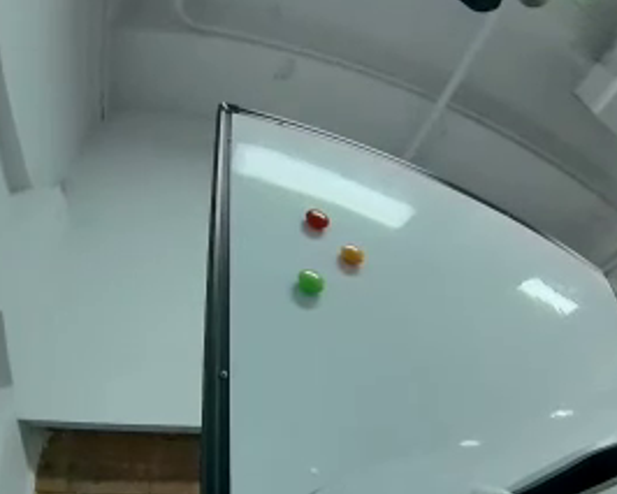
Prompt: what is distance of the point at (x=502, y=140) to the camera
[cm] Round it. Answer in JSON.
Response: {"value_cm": 228}

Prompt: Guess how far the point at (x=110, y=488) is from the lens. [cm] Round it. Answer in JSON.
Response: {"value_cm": 71}

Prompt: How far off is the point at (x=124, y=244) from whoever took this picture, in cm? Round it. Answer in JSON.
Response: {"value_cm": 117}

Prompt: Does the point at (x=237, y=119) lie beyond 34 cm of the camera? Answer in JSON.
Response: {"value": true}

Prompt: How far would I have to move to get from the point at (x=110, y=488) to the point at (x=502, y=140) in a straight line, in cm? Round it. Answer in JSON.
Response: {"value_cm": 275}

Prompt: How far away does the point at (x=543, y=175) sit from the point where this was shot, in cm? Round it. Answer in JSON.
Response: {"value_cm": 248}

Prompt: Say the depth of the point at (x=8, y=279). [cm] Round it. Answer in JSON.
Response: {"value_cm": 76}

